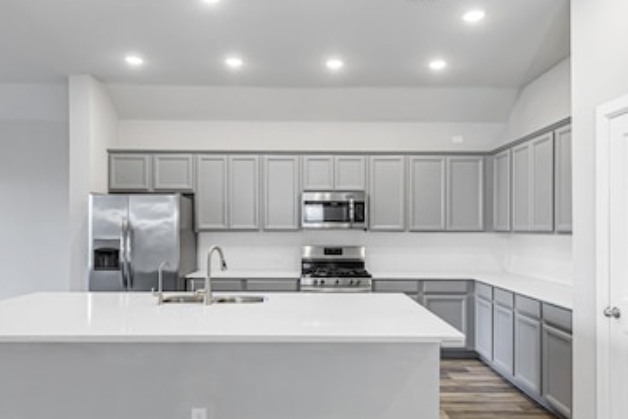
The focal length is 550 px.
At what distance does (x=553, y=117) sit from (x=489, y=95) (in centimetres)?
105

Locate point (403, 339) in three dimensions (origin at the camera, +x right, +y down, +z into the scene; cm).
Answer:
(41, 59, 248)

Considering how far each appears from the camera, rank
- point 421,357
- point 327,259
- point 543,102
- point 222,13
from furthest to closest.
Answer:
point 327,259 → point 543,102 → point 222,13 → point 421,357

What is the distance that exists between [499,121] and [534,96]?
0.77 m

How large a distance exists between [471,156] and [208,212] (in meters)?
2.99

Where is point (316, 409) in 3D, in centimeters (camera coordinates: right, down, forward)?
(2, 105, 290)

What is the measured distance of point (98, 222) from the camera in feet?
17.9

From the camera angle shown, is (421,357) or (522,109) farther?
(522,109)

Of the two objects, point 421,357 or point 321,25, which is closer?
point 421,357

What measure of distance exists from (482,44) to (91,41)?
129 inches

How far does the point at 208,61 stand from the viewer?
5.18 metres

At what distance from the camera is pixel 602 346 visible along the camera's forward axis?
3065 millimetres

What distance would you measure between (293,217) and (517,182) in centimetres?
240

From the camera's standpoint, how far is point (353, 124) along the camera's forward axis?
248 inches

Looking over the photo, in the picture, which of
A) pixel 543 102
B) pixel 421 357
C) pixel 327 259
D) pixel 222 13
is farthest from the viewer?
pixel 327 259

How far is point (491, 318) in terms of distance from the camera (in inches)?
204

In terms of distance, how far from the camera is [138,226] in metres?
5.47

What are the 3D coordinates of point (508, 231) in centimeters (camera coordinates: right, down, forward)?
(199, 22, 552)

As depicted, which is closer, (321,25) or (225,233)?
(321,25)

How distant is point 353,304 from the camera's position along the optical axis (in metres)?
3.31

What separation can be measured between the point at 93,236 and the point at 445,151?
12.4 feet

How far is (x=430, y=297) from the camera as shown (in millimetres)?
5735

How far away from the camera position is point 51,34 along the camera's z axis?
4.58m
